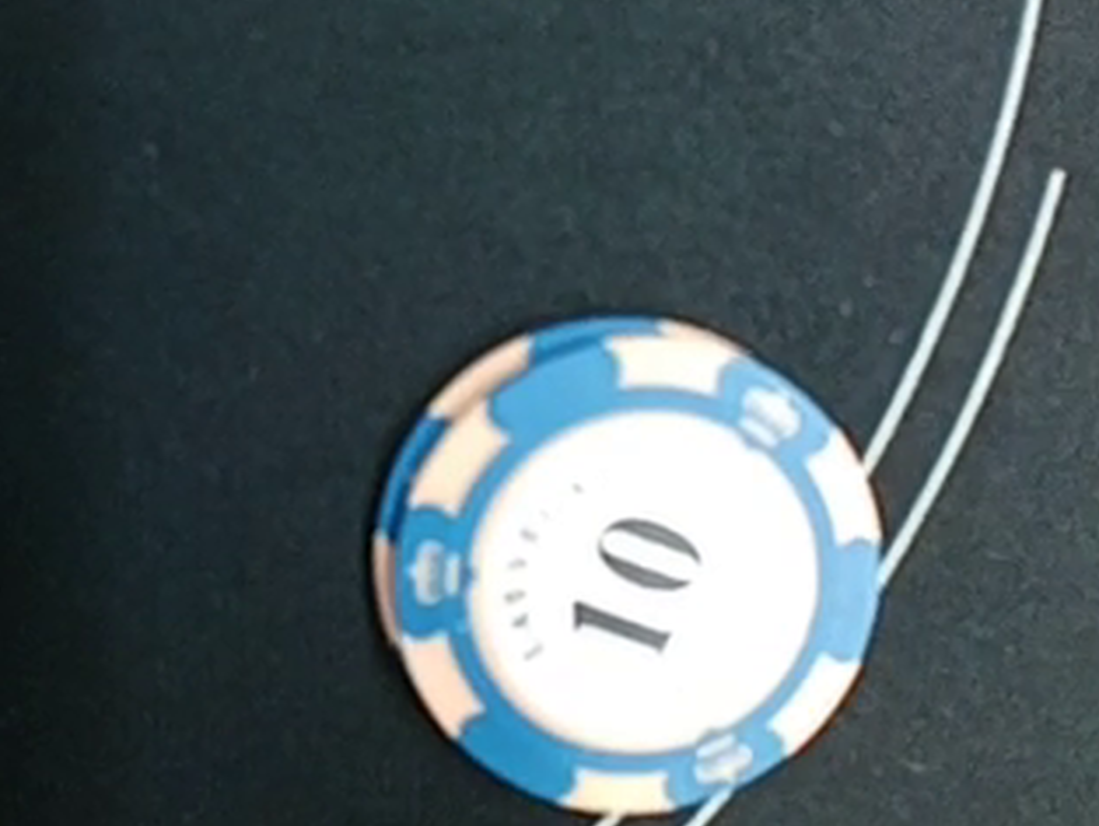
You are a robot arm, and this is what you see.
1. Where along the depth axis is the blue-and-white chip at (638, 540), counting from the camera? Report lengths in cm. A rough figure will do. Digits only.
9
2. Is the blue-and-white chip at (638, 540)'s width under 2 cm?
no
